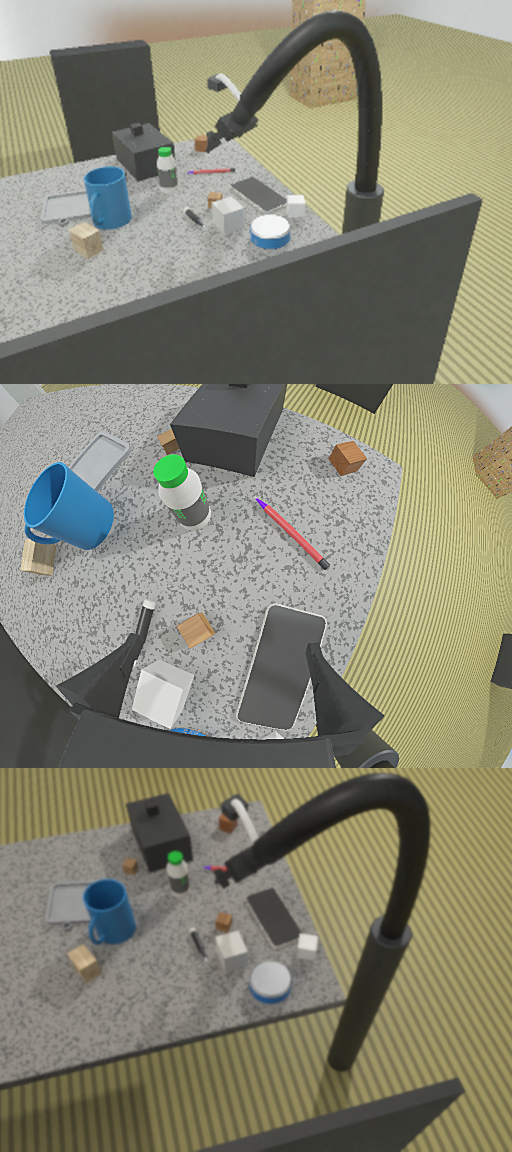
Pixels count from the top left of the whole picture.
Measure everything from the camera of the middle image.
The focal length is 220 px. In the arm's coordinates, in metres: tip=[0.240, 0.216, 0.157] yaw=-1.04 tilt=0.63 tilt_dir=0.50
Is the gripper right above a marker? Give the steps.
Marker: pixel (144, 621)
Spot straight below the gripper: (234, 625)
Error right in the picture ≈ -0.110 m
Error up in the picture ≈ -0.002 m
Picture right, in the arm's axes = (cos(yaw), sin(yaw)) = (cos(-1.04), sin(-1.04)) = (0.506, -0.862)
Picture up, in the arm's axes = (-sin(yaw), cos(yaw)) = (0.862, 0.506)
Move = error right × picture right + error up × picture up = -0.110 × (0.506, -0.862) + (-0.002) × (0.862, 0.506) = (-0.057, 0.094) m
Target = tip + move = (0.240, 0.216) + (-0.057, 0.094) = (0.183, 0.310) m
Distance to move = √((-0.057)² + 0.094²) = 0.110 m
Lined up (within 0.02 m)? 0.110 ≥ 0.02, so no
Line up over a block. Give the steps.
Block: pixel (195, 630)
Spot straight below the gripper: (234, 625)
Error right in the picture ≈ -0.040 m
Error up in the picture ≈ -0.005 m
Picture right, in the arm's axes = (cos(yaw), sin(yaw)) = (cos(-1.04), sin(-1.04)) = (0.506, -0.862)
Picture up, in the arm's axes = (-sin(yaw), cos(yaw)) = (0.862, 0.506)
Move = error right × picture right + error up × picture up = -0.040 × (0.506, -0.862) + (-0.005) × (0.862, 0.506) = (-0.025, 0.032) m
Target = tip + move = (0.240, 0.216) + (-0.025, 0.032) = (0.215, 0.248) m
Distance to move = √((-0.025)² + 0.032²) = 0.041 m
Already lined up (within 0.02 m)? 0.041 ≥ 0.02, so no
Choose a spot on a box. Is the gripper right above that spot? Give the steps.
Box: pixel (229, 425)
Spot straight below the gripper: (234, 625)
Error right in the picture ≈ -0.013 m
Error up in the picture ≈ 0.219 m
Picture right, in the arm's axes = (cos(yaw), sin(yaw)) = (cos(-1.04), sin(-1.04)) = (0.506, -0.862)
Picture up, in the arm's axes = (-sin(yaw), cos(yaw)) = (0.862, 0.506)
Move = error right × picture right + error up × picture up = -0.013 × (0.506, -0.862) + 0.219 × (0.862, 0.506) = (0.182, 0.122) m
Target = tip + move = (0.240, 0.216) + (0.182, 0.122) = (0.422, 0.338) m
Distance to move = √(0.182² + 0.122²) = 0.219 m
Lined up (within 0.02 m)? 0.219 ≥ 0.02, so no
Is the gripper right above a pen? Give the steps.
Pen: pixel (293, 534)
Spot straight below the gripper: (234, 625)
Error right in the picture ≈ 0.069 m
Error up in the picture ≈ 0.113 m
Picture right, in the arm's axes = (cos(yaw), sin(yaw)) = (cos(-1.04), sin(-1.04)) = (0.506, -0.862)
Picture up, in the arm's axes = (-sin(yaw), cos(yaw)) = (0.862, 0.506)
Move = error right × picture right + error up × picture up = 0.069 × (0.506, -0.862) + 0.113 × (0.862, 0.506) = (0.132, -0.002) m
Target = tip + move = (0.240, 0.216) + (0.132, -0.002) = (0.372, 0.214) m
Distance to move = √(0.132² + (-0.002)²) = 0.132 m
Lined up (within 0.02 m)? 0.132 ≥ 0.02, so no
